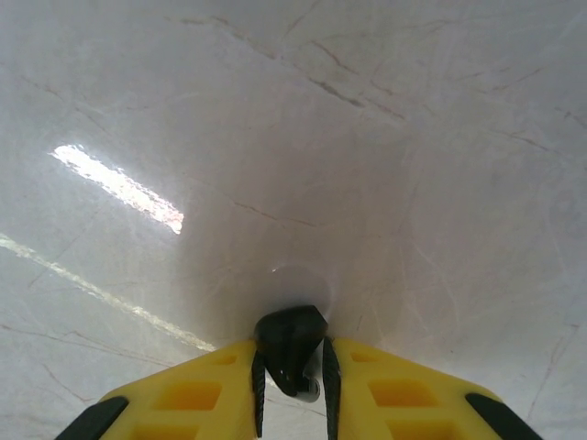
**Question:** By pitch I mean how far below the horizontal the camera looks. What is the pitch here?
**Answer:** 62°.

